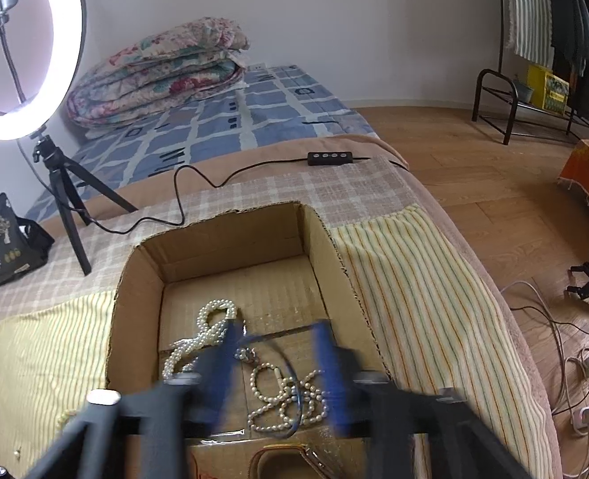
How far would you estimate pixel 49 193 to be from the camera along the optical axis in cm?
58.8

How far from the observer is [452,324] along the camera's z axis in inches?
7.85

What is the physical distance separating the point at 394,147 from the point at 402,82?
0.669 m

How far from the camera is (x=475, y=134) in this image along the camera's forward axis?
47.28 inches

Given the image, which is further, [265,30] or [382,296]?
[265,30]

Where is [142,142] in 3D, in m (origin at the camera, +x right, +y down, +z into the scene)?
(-0.433, -0.289, 0.667)

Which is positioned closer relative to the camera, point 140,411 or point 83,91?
point 140,411

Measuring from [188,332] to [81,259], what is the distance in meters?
0.229

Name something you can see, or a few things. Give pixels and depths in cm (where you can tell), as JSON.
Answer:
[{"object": "tripod", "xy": [58, 162], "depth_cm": 25.6}, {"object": "black bag", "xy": [1, 245]}, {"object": "thin blue ring", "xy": [298, 388]}, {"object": "cardboard box", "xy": [135, 280], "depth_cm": 21.1}]

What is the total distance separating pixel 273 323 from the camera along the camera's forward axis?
0.723 ft

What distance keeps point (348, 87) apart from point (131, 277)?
1.577 metres

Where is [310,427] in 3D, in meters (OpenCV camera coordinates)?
(0.013, 0.130, 0.158)

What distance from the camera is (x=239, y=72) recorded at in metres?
0.870

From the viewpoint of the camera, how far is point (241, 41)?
778 mm

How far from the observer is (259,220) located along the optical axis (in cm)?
24.2

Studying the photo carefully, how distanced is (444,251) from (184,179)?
0.395 metres

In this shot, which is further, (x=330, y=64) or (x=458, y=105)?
(x=458, y=105)

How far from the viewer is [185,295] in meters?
0.249
